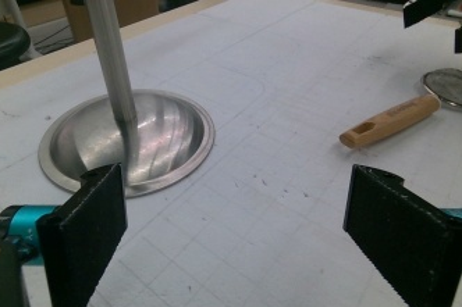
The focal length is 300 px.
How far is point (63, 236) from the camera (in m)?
0.067
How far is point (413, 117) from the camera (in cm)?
26.1
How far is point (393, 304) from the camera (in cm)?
16.0
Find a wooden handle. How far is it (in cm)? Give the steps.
Location: (411, 111)
Endpoints: (385, 112), (396, 133)
Span in the image = sqrt((396 - 385)^2 + (133 - 112)^2) = 24 px
True span: about 2.0 cm
Depth = focal length * true span / span in the image = 300 * 2.0 / 24 = 25.0 cm
